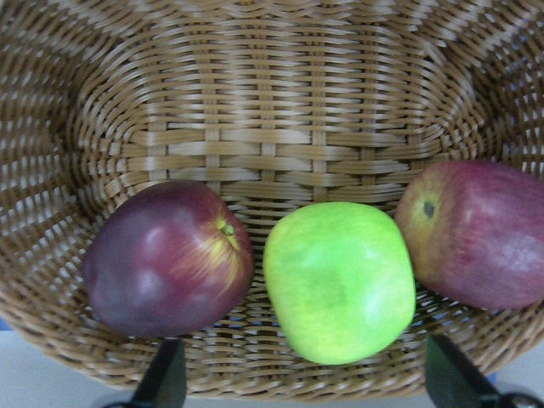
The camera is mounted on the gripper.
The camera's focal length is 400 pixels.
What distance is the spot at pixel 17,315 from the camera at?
Around 20.5cm
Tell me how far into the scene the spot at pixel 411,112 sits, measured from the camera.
Around 24.5cm
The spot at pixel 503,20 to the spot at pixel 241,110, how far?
Around 15.0cm
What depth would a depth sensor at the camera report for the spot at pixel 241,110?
Around 24.0cm
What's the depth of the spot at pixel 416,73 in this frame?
Around 24.1cm
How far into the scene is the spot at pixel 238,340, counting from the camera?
Around 24.3cm
